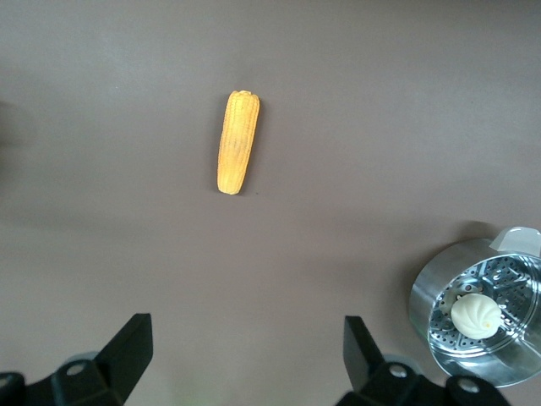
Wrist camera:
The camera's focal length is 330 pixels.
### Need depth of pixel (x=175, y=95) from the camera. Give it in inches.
20.0 inches

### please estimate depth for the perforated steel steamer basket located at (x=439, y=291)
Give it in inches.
19.9 inches

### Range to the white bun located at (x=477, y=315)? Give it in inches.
21.3 inches

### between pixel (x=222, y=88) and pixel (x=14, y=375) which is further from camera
Pixel (x=222, y=88)

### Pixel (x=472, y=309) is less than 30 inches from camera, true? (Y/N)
Y

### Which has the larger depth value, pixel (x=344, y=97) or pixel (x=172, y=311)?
Pixel (x=172, y=311)

